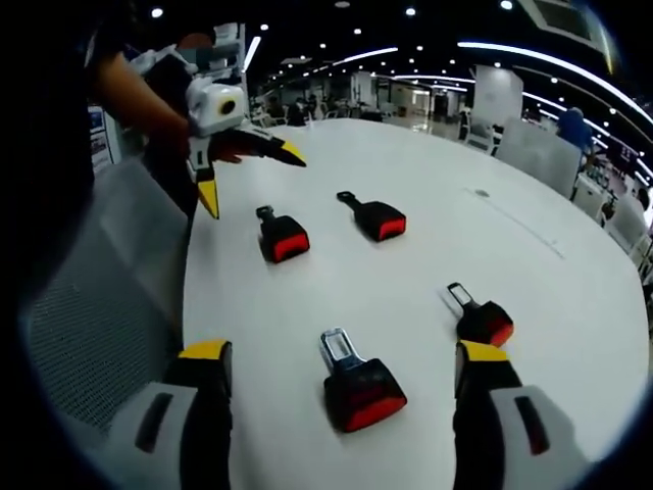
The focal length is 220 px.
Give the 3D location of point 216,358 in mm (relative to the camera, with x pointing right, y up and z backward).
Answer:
(-54, -50, -78)

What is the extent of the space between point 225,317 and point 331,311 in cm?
11.1

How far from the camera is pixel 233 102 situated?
20.9 centimetres

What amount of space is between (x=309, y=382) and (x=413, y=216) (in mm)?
285

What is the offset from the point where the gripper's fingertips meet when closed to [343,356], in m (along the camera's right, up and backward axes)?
(0.003, -0.028, -0.040)

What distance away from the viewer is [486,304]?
6.51 inches

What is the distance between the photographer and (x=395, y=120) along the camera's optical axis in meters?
5.00

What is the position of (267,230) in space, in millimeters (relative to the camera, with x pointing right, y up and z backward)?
(-85, 25, -266)

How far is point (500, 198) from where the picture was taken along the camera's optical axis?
1.325ft

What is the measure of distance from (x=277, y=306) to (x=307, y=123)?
4.786 ft

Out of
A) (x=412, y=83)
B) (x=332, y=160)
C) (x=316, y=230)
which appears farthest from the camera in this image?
(x=412, y=83)

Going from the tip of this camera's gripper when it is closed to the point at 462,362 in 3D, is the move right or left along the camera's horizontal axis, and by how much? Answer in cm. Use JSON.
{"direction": "right", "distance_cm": 5.6}

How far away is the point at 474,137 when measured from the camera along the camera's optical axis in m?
2.17

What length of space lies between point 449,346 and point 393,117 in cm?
646.0

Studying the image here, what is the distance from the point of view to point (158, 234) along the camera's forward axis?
267 mm

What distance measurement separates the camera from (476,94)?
3.19 m

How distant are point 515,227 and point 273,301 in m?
0.44

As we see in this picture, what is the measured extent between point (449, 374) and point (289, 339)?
147mm

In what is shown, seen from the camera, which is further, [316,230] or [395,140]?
[395,140]

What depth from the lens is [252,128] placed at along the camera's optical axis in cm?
27.0

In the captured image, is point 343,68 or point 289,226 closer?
point 289,226

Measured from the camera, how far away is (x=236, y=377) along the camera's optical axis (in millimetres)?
149

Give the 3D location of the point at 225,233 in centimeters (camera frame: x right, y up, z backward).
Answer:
(-17.6, 2.7, -31.8)

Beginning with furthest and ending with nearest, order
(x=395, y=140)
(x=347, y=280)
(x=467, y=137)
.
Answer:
1. (x=467, y=137)
2. (x=395, y=140)
3. (x=347, y=280)

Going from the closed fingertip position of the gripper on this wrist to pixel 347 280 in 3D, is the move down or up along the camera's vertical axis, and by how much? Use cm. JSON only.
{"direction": "up", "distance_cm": 2.8}

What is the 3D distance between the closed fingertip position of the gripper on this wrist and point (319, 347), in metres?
0.06
